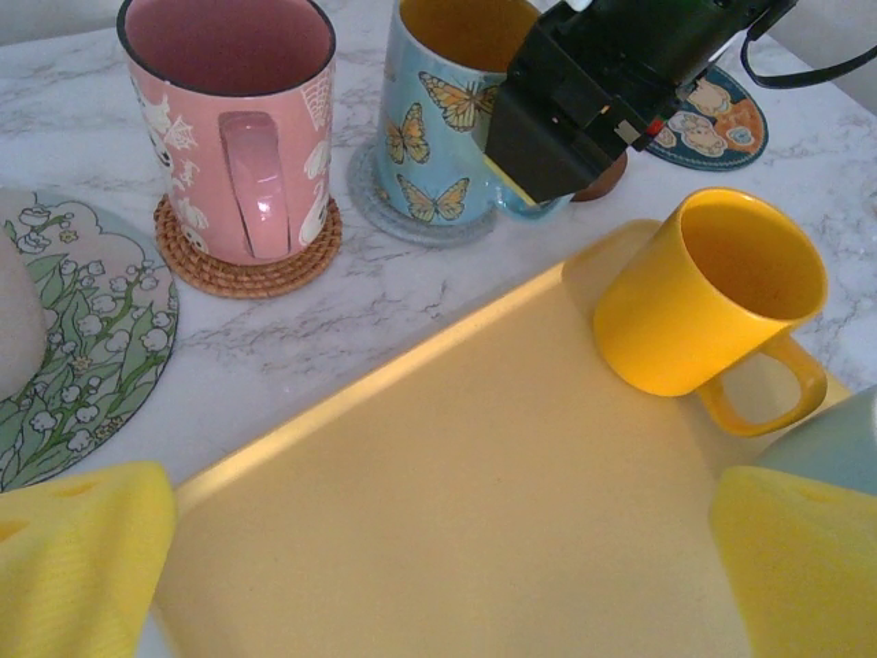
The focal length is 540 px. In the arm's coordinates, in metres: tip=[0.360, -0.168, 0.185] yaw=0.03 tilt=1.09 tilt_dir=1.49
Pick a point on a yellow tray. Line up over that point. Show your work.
Yellow tray: pixel (488, 499)
Spot straight below the gripper: (364, 591)
Error right in the image ≈ 0.058 m
Error up in the image ≈ 0.043 m
Image right, in the arm's axes = (cos(yaw), sin(yaw)) = (cos(0.03), sin(0.03)) = (1.000, 0.030)
Image up, in the arm's axes = (-sin(yaw), cos(yaw)) = (-0.030, 1.000)
Move = error right × image right + error up × image up = 0.058 × (1.000, 0.030) + 0.043 × (-0.030, 1.000) = (0.057, 0.045) m
Goal = tip + move = (0.360, -0.168) + (0.057, 0.045) = (0.417, -0.123) m
Length of the move = √(0.057² + 0.045²) = 0.073 m
Already lined up (within 0.02 m)? 0.073 ≥ 0.02, so no
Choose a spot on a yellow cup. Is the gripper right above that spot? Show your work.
Yellow cup: pixel (729, 277)
Spot straight below the gripper: (364, 591)
Error right in the image ≈ 0.191 m
Error up in the image ≈ 0.163 m
Image right, in the arm's axes = (cos(yaw), sin(yaw)) = (cos(0.03), sin(0.03)) = (1.000, 0.030)
Image up, in the arm's axes = (-sin(yaw), cos(yaw)) = (-0.030, 1.000)
Move = error right × image right + error up × image up = 0.191 × (1.000, 0.030) + 0.163 × (-0.030, 1.000) = (0.186, 0.169) m
Goal = tip + move = (0.360, -0.168) + (0.186, 0.169) = (0.546, 0.001) m
Length of the move = √(0.186² + 0.169²) = 0.251 m
Lined up (within 0.02 m)? 0.251 ≥ 0.02, so no
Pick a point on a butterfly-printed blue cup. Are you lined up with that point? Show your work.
Butterfly-printed blue cup: pixel (433, 191)
Spot straight below the gripper: (364, 591)
Error right in the image ≈ 0.019 m
Error up in the image ≈ 0.208 m
Image right, in the arm's axes = (cos(yaw), sin(yaw)) = (cos(0.03), sin(0.03)) = (1.000, 0.030)
Image up, in the arm's axes = (-sin(yaw), cos(yaw)) = (-0.030, 1.000)
Move = error right × image right + error up × image up = 0.019 × (1.000, 0.030) + 0.208 × (-0.030, 1.000) = (0.013, 0.209) m
Goal = tip + move = (0.360, -0.168) + (0.013, 0.209) = (0.373, 0.041) m
Length of the move = √(0.013² + 0.209²) = 0.209 m
Lined up (within 0.02 m)? 0.209 ≥ 0.02, so no
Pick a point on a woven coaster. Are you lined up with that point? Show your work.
Woven coaster: pixel (239, 281)
Spot straight below the gripper: (364, 591)
Error right in the image ≈ -0.084 m
Error up in the image ≈ 0.154 m
Image right, in the arm's axes = (cos(yaw), sin(yaw)) = (cos(0.03), sin(0.03)) = (1.000, 0.030)
Image up, in the arm's axes = (-sin(yaw), cos(yaw)) = (-0.030, 1.000)
Move = error right × image right + error up × image up = -0.084 × (1.000, 0.030) + 0.154 × (-0.030, 1.000) = (-0.089, 0.151) m
Goal = tip + move = (0.360, -0.168) + (-0.089, 0.151) = (0.271, -0.017) m
Length of the move = √((-0.089)² + 0.151²) = 0.175 m
Lined up (within 0.02 m)? 0.175 ≥ 0.02, so no
